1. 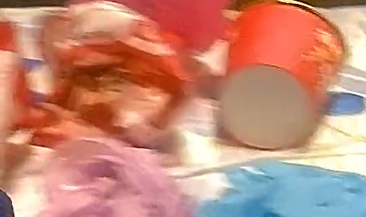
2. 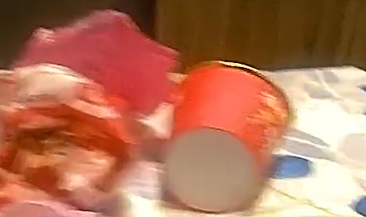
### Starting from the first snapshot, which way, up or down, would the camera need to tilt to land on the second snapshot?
up

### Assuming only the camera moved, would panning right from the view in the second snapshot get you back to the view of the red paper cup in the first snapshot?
no

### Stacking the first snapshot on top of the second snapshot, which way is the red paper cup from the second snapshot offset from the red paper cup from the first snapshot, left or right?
left

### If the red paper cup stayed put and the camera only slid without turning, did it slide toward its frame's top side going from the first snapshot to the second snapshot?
yes

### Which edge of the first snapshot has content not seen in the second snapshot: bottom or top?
bottom

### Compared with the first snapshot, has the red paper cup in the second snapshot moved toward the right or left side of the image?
left

